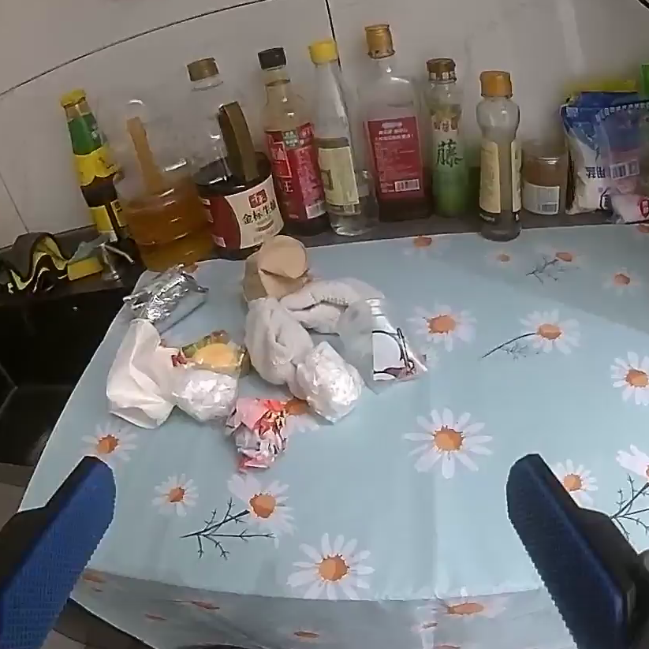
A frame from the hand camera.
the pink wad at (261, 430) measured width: 4.3 cm
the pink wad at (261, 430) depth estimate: 36.0 cm
